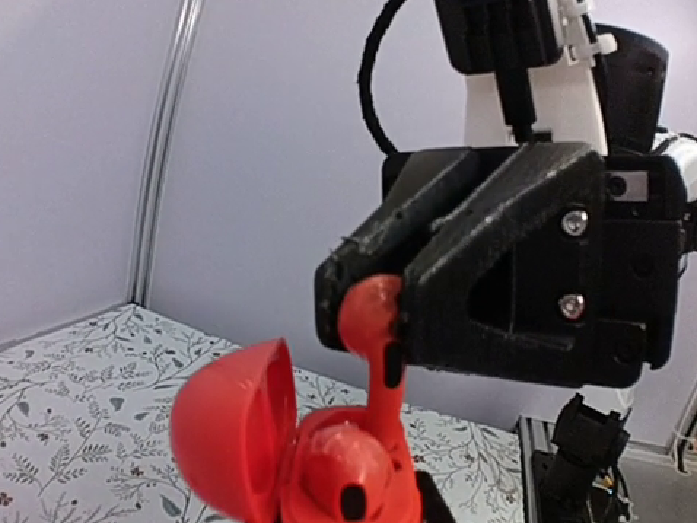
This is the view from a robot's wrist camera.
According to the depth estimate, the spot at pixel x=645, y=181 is 5.1in from the camera.
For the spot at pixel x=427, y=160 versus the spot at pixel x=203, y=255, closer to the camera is the spot at pixel x=427, y=160.
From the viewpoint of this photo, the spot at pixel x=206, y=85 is 32.1in away.
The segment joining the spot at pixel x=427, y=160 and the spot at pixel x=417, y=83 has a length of 25.0in.
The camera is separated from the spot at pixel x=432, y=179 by 4.6in.
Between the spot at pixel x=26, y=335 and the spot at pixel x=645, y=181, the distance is 30.9in.
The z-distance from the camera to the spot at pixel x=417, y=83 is 28.2in.
